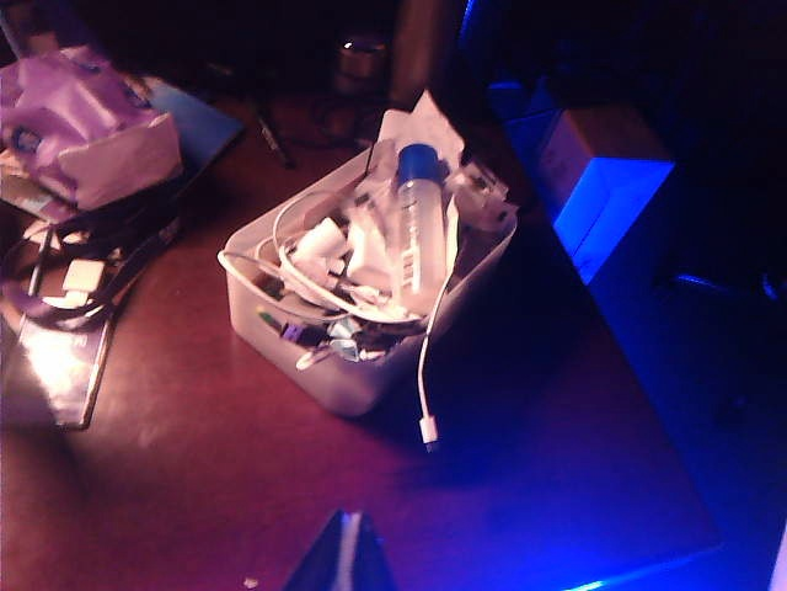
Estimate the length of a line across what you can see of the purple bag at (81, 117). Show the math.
Physical span ≈ 14.0 cm
Edges: (53, 51), (117, 198)
Span in the image = √((117 - 53)² + (198 - 51)²) = 160 px
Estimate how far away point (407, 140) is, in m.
0.502
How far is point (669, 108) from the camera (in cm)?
184.7
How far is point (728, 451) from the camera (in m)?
1.407
